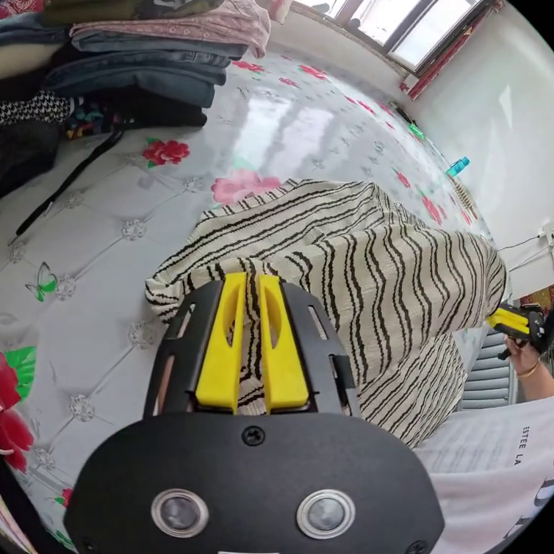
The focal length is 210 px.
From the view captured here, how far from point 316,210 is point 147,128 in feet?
1.368

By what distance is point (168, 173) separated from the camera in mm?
310

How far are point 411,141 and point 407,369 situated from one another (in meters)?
1.675

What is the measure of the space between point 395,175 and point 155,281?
34.89 inches

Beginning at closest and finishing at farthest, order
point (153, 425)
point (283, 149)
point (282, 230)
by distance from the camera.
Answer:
point (153, 425) → point (282, 230) → point (283, 149)

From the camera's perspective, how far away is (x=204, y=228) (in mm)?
285

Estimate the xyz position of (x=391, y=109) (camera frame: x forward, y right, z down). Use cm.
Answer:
(156.5, 126.3, -175.2)

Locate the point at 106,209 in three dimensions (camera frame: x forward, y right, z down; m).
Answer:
(0.244, -0.264, -0.106)

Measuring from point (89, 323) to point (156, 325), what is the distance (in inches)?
3.71

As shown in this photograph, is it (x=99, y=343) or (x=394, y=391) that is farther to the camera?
(x=394, y=391)

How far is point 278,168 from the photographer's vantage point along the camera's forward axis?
0.421 meters

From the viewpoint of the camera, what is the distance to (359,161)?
60.2cm

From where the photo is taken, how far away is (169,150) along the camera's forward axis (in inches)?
12.91

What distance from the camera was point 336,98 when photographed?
2.797 ft

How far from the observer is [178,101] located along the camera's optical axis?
0.981 ft

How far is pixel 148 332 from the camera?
0.222 m

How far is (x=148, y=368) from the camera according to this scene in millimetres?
207

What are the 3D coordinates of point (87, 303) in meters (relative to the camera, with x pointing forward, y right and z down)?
(0.195, -0.245, 0.036)

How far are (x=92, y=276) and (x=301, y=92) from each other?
1027 millimetres

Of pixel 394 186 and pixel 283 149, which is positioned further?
pixel 394 186

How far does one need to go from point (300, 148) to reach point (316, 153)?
0.164 ft

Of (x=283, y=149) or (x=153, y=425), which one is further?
(x=283, y=149)

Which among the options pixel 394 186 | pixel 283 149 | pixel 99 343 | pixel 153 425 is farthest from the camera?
pixel 394 186
